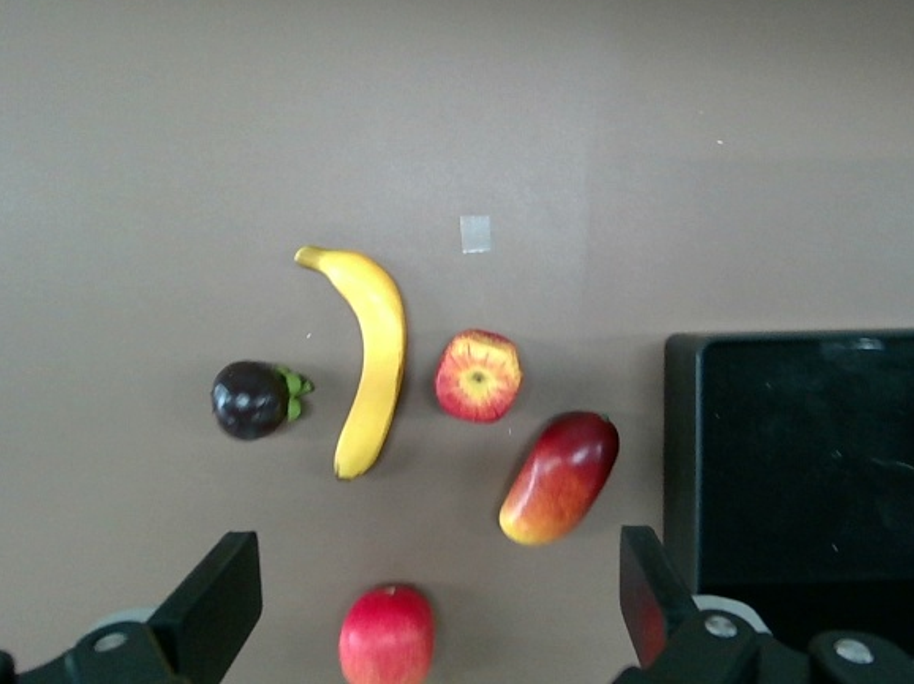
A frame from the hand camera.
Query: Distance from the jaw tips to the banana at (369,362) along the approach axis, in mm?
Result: ~312 mm
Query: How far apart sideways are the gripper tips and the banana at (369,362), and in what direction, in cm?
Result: left 7.8 cm
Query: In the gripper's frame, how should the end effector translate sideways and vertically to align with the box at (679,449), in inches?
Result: right 6.4 in, then down 2.8 in
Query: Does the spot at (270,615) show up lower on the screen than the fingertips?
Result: yes
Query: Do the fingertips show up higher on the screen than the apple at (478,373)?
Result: no
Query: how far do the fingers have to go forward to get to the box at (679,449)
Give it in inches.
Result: ~11.9 in
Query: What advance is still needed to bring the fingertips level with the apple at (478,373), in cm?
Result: ~28.8 cm
